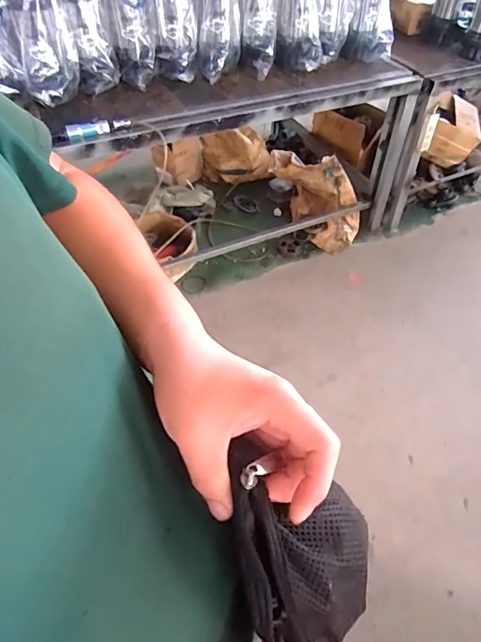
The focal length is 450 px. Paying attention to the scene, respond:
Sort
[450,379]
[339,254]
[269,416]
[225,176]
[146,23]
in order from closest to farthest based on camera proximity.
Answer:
1. [269,416]
2. [146,23]
3. [450,379]
4. [339,254]
5. [225,176]

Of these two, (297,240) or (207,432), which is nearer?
(207,432)

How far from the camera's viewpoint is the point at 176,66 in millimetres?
1537

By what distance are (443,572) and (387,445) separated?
41.9 centimetres

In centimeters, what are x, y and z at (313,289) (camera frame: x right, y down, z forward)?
(35.4, -15.2, 209.7)

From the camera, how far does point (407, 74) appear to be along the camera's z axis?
167.7cm

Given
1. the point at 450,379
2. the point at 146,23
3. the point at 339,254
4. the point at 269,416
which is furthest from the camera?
the point at 339,254

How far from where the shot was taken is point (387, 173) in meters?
2.112

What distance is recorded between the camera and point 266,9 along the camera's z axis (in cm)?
153.6

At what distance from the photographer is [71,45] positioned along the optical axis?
1.377 m

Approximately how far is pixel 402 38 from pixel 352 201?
2.463 feet

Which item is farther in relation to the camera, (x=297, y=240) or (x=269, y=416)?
(x=297, y=240)

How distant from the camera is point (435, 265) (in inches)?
83.16

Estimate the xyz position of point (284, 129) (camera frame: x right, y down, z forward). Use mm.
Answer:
(258, -1118, 2523)

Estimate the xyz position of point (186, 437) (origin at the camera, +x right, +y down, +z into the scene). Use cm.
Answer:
(-3.2, 7.0, 28.6)

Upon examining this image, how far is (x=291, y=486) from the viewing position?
29.2cm

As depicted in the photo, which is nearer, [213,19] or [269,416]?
[269,416]

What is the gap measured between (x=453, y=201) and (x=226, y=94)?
146.9 centimetres

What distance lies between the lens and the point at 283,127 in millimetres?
2508

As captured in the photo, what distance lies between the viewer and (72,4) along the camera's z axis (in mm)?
1326

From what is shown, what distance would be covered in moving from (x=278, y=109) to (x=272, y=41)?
0.314 m

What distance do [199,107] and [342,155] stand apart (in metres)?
1.291

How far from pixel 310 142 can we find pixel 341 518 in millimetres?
2597
